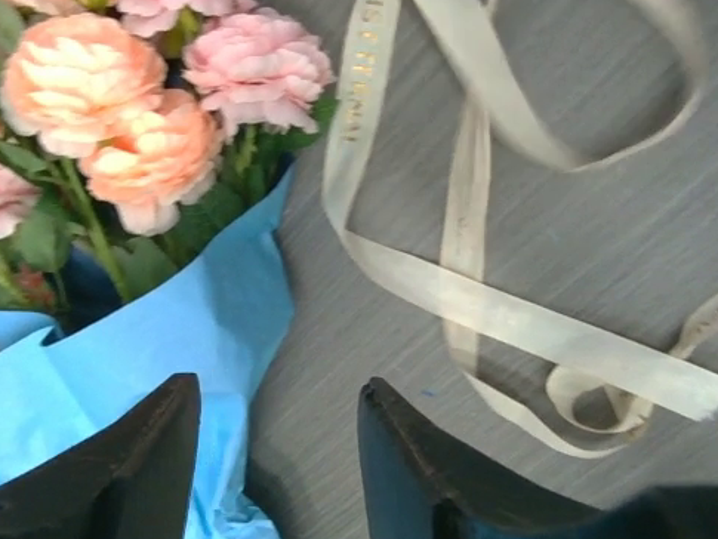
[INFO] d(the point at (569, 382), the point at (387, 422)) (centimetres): 28
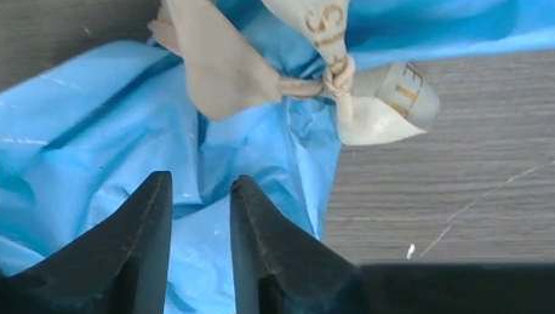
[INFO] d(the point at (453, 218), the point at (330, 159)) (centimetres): 10
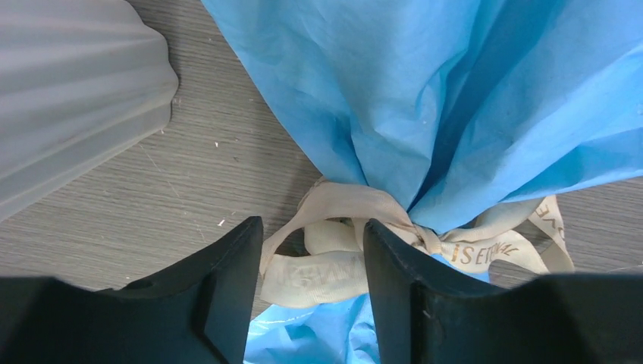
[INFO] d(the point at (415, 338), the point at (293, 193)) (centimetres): 16
